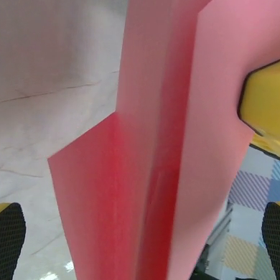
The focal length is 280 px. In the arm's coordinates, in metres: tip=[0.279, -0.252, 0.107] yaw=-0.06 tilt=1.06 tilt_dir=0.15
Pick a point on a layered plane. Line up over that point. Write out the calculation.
Layered plane: at (158, 116)
Where the gripper would land: (142, 216)
Gap right in the picture ~ -0.001 m
Gap up in the picture ~ 0.035 m
Picture right, in the arm's axes = (cos(yaw), sin(yaw)) = (cos(-0.06), sin(-0.06)) = (0.998, -0.060)
Picture up, in the arm's axes = (-sin(yaw), cos(yaw)) = (0.060, 0.998)
Move = gap right * picture right + gap up * picture up = -0.001 * (0.998, -0.060) + 0.035 * (0.060, 0.998) = (0.001, 0.035) m
New position = tip + move = (0.279, -0.252) + (0.001, 0.035) = (0.280, -0.217) m
Distance to move = sqrt(0.001**2 + 0.035**2) = 0.035 m
Lined up already (within 0.02 m)? 0.035 >= 0.02, so no
